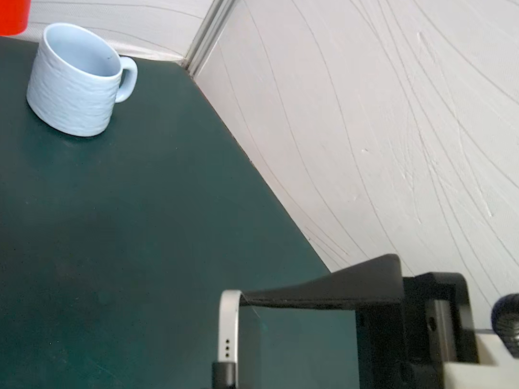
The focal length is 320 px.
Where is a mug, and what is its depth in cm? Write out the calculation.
Location: (83, 77)
Edge pixels: (64, 132), (97, 34)
Size in pixels = √((97 − 64)² + (132 − 34)²) = 103 px
Physical size ≈ 12.5 cm
Distance = focal length × physical size ÷ size in pixels = 320 × 12.5 ÷ 103 = 38.8 cm
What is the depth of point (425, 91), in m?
0.480
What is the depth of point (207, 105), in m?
0.652
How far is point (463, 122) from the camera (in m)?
0.460
